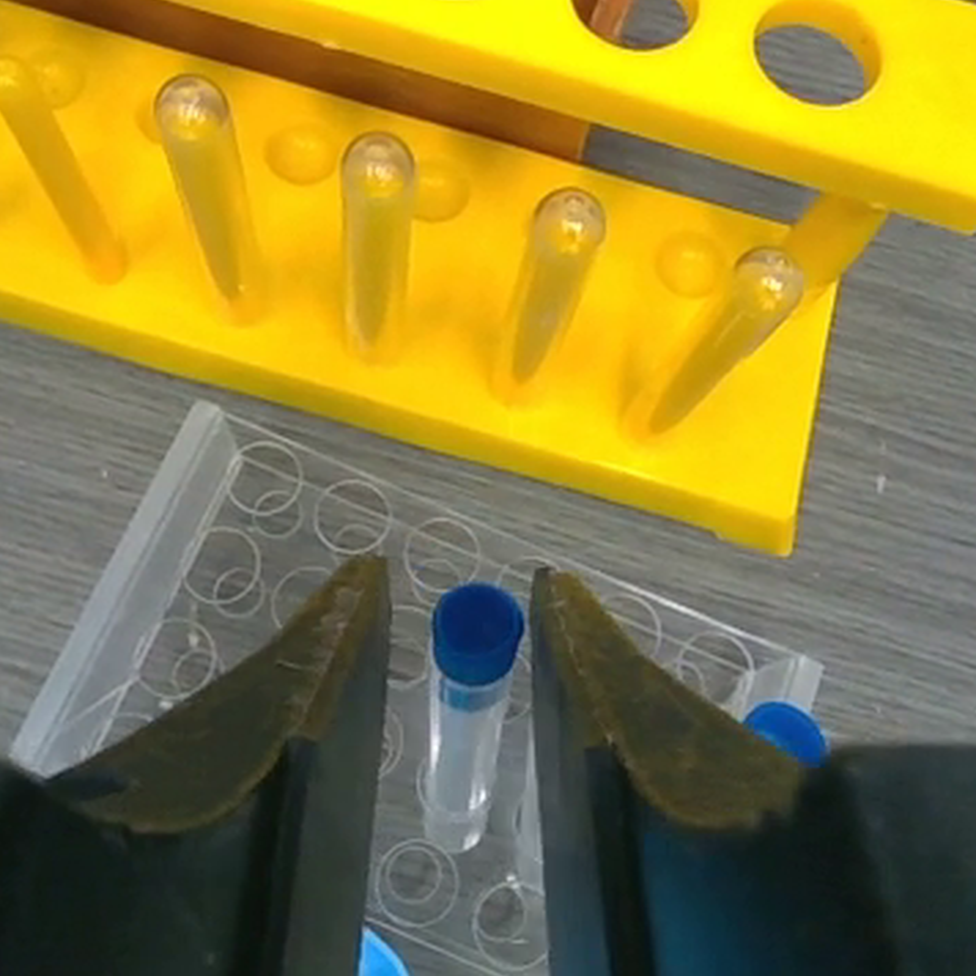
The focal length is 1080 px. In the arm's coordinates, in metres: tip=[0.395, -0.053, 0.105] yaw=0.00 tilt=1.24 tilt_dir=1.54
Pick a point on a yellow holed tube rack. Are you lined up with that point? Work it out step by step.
Yellow holed tube rack: at (459, 294)
Where the gripper would land if it went straight down: (452, 591)
Gap right in the picture ≈ 0.006 m
Gap up in the picture ≈ 0.085 m
Picture right, in the arm's axes = (cos(yaw), sin(yaw)) = (cos(0.00), sin(0.00)) = (1.000, 0.000)
Picture up, in the arm's axes = (-sin(yaw), cos(yaw)) = (0.000, 1.000)
Move = gap right × picture right + gap up × picture up = 0.006 × (1.000, 0.000) + 0.085 × (0.000, 1.000) = (0.006, 0.085) m
New position = tip + move = (0.395, -0.053) + (0.006, 0.085) = (0.401, 0.032) m
Length of the move = √(0.006² + 0.085²) = 0.085 m
Lined up (within 0.02 m)? 0.085 ≥ 0.02, so no
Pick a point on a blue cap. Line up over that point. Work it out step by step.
Blue cap: at (478, 618)
Where the gripper would land if it went straight down: (452, 591)
Gap right in the picture ≈ 0.003 m
Gap up in the picture ≈ -0.003 m
Picture right, in the arm's axes = (cos(yaw), sin(yaw)) = (cos(0.00), sin(0.00)) = (1.000, 0.000)
Picture up, in the arm's axes = (-sin(yaw), cos(yaw)) = (0.000, 1.000)
Move = gap right × picture right + gap up × picture up = 0.003 × (1.000, 0.000) + (-0.003) × (0.000, 1.000) = (0.003, -0.003) m
New position = tip + move = (0.395, -0.053) + (0.003, -0.003) = (0.398, -0.056) m
Length of the move = √(0.003² + (-0.003)²) = 0.004 m
Lined up to begin with (within 0.02 m)? 0.004 < 0.02, so yes
